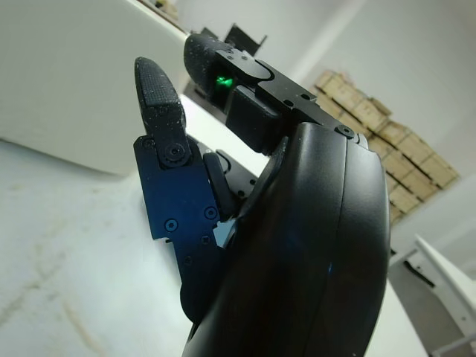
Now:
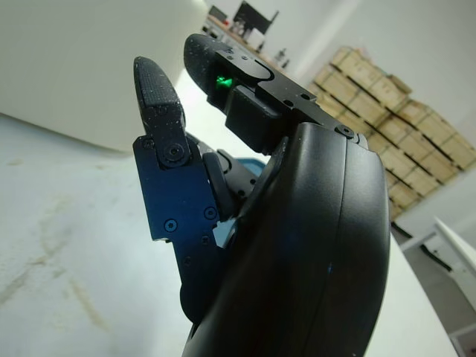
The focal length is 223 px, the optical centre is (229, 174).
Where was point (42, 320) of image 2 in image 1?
[37, 342]
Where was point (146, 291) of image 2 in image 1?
[136, 313]
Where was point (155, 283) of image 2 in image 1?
[145, 306]
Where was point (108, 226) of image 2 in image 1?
[101, 249]
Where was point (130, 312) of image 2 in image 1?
[121, 335]
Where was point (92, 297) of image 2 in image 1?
[85, 320]
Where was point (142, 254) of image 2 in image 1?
[133, 277]
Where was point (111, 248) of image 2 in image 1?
[103, 270]
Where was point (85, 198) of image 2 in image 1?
[79, 222]
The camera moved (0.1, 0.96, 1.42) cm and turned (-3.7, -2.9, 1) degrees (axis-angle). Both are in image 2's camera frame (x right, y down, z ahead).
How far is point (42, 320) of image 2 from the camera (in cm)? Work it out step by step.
Same point in image 1: (37, 342)
Lens distortion: too large to triangulate
Depth: about 11.1 cm
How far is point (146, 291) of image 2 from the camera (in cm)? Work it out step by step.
Same point in image 1: (136, 313)
Lens distortion: small
With the camera's turn undone = (136, 313) rotated by (3.7, 2.9, -1) degrees = (154, 293)
Shift in x = 154 - 146 = 8 px, too small to triangulate
Depth: about 15.1 cm
